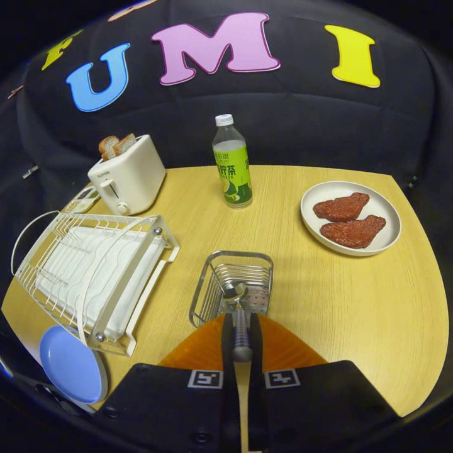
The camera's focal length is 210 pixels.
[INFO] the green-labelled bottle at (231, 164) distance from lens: 353 millimetres
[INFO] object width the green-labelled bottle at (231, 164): 60 millimetres
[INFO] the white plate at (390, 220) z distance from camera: 339 millimetres
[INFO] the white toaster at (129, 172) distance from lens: 385 millimetres
